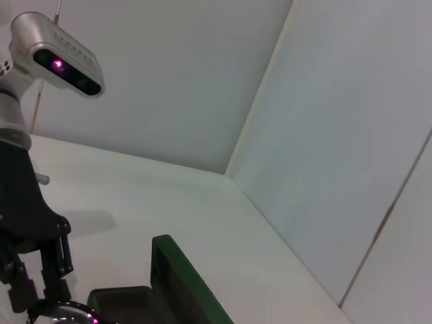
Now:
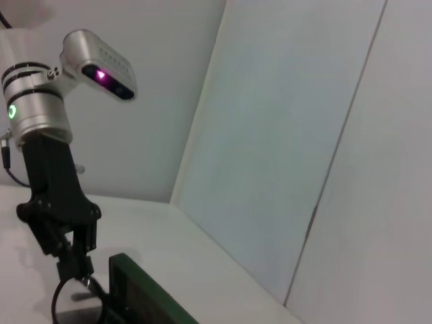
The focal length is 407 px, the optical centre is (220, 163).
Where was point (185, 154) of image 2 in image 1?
[246, 125]
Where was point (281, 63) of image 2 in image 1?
[369, 31]
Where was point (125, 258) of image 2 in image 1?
[169, 241]
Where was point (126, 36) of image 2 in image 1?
out of view
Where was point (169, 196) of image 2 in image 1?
[224, 168]
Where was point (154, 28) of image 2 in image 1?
out of view
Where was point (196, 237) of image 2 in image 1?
[249, 216]
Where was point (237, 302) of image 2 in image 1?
[287, 296]
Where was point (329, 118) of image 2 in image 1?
[422, 101]
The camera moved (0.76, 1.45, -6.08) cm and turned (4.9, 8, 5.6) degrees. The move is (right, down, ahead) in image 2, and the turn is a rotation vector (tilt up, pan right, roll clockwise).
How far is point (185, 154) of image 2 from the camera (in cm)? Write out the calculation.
In image 1: (246, 125)
Lens distortion: small
Without the rotation = (246, 125) rotated by (-4.9, -8, -5.6) degrees = (187, 160)
Disparity in y = 160 − 154 = 6 px, too small to triangulate
Depth ≈ 89.7 cm
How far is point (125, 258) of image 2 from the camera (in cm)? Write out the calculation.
In image 1: (169, 241)
Lens distortion: small
Without the rotation = (169, 241) rotated by (-4.9, -8, -5.6) degrees = (118, 288)
Disparity in y = 288 − 258 = 30 px
Pixels from centre = 288 − 163 = 125 px
Depth = (focal length × move down − pixels from centre × move ahead) / disparity = (407 × 1.45 − 125 × (-6.08)) / 30 = (590.15 − (-760)) / 30 = 1350.15 / 30 = 45.0 cm
